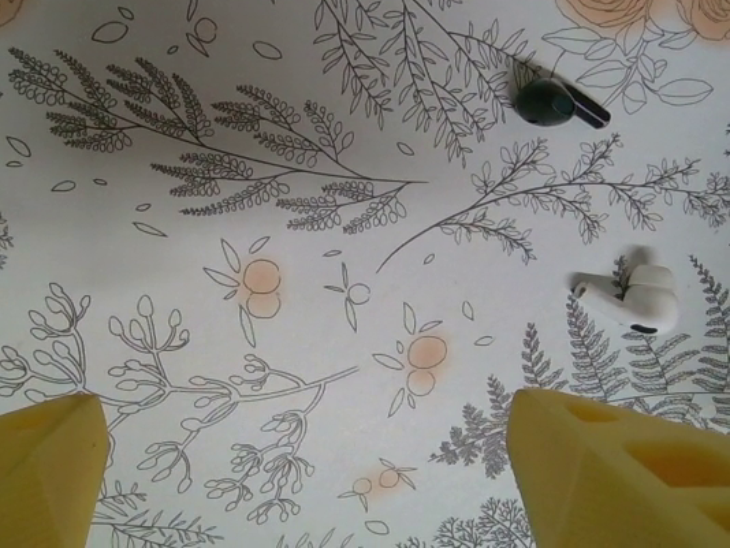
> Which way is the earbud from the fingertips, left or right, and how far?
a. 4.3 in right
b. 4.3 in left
a. 4.3 in right
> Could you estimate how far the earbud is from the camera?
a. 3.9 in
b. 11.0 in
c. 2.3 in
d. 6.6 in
d. 6.6 in
